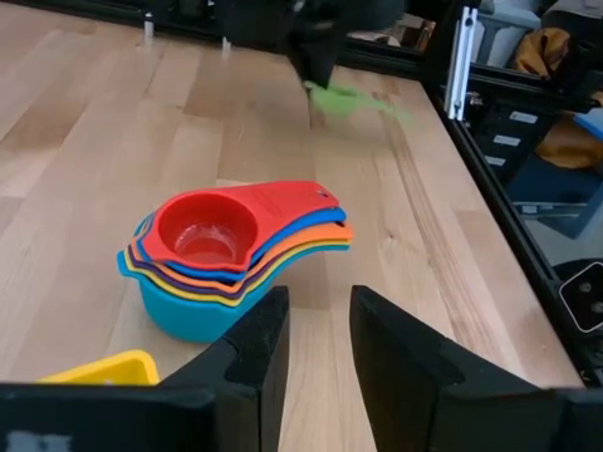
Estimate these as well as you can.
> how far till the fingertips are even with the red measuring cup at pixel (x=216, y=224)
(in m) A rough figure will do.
0.15 metres
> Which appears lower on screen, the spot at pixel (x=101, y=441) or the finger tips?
the spot at pixel (x=101, y=441)
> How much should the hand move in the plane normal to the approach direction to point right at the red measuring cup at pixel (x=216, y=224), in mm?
51 millimetres to the left, 29 millimetres down
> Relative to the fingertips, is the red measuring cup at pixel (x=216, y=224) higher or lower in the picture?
higher
